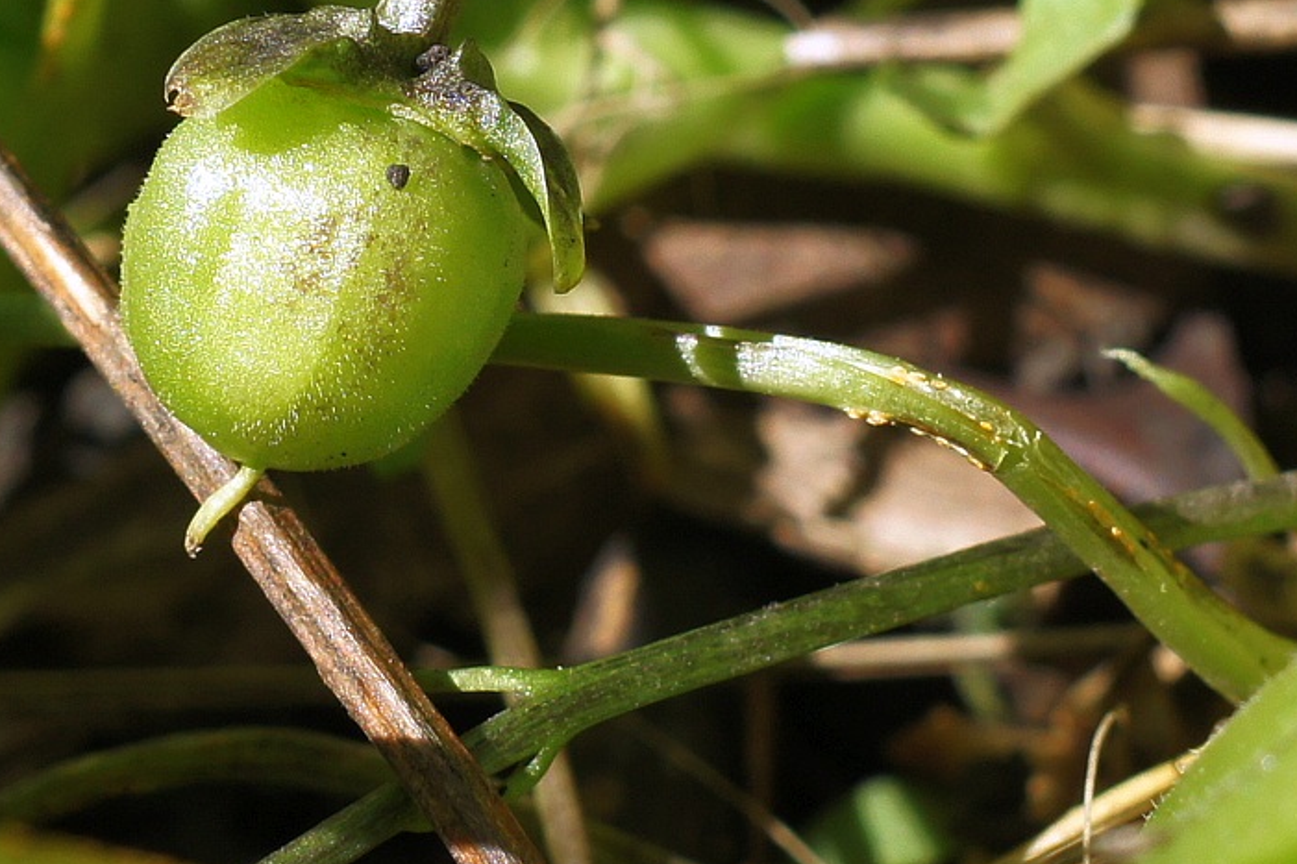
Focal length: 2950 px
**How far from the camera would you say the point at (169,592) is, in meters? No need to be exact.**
0.08 meters

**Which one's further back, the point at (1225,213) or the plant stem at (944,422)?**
the point at (1225,213)

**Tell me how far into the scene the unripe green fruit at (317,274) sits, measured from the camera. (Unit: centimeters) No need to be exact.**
5 centimeters

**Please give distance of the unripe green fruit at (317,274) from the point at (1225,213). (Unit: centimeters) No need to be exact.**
3 centimeters

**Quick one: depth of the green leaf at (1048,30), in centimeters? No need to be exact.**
7 centimeters

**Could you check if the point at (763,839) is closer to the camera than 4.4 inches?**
yes

